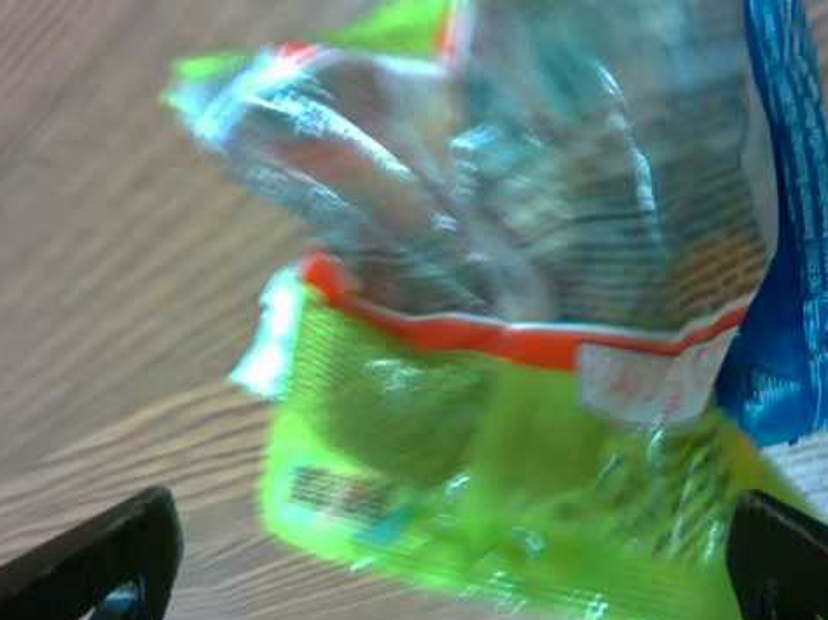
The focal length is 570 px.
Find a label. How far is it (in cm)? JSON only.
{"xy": [643, 386], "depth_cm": 13.2}
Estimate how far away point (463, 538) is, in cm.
14.0
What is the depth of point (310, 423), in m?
0.150
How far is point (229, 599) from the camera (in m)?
0.272
